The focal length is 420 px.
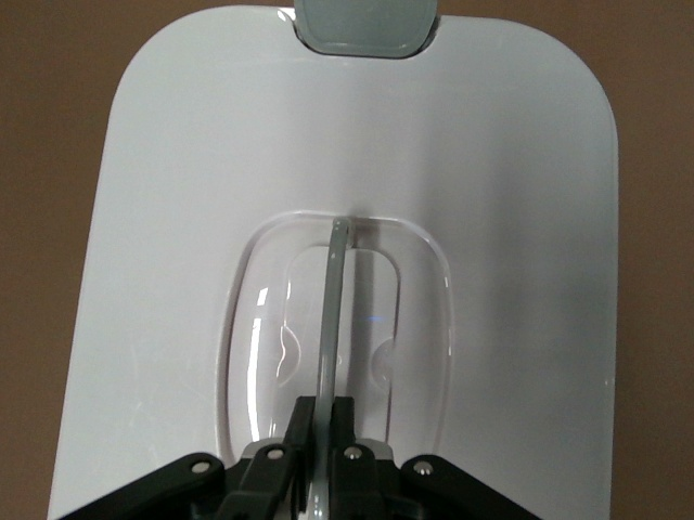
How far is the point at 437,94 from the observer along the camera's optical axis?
0.187 metres

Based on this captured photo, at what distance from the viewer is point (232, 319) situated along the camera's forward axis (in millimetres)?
184

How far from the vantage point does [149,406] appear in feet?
0.589

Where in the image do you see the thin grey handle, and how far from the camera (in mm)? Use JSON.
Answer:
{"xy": [333, 293], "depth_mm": 168}

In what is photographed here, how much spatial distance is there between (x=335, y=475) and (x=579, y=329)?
0.124 m

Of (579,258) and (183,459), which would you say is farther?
(579,258)

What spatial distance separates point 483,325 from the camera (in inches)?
6.95

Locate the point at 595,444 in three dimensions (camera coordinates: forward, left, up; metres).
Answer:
(0.172, -0.101, -0.074)

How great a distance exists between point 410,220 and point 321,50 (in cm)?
8.8

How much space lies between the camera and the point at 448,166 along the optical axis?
0.603 ft

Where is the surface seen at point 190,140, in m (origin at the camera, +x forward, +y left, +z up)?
(0.191, 0.073, 0.057)

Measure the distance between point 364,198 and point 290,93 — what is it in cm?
6.0

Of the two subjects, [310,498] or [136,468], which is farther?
[136,468]

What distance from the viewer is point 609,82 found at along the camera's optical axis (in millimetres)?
301

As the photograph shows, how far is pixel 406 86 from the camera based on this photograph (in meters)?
0.188

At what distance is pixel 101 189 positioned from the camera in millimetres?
191

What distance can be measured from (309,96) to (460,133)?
0.229 ft

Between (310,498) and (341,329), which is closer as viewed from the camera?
(310,498)
